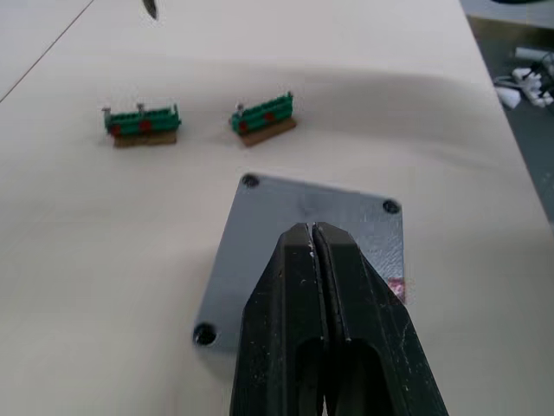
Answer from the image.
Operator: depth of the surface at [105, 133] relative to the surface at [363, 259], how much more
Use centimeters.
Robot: 16.6
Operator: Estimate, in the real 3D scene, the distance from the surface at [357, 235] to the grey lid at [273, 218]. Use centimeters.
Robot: 3.5
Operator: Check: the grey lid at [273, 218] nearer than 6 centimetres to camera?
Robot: No
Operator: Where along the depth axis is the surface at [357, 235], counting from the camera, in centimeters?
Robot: 13.7
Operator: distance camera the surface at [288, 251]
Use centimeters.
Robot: 7.4
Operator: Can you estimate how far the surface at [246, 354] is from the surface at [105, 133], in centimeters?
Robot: 22.9
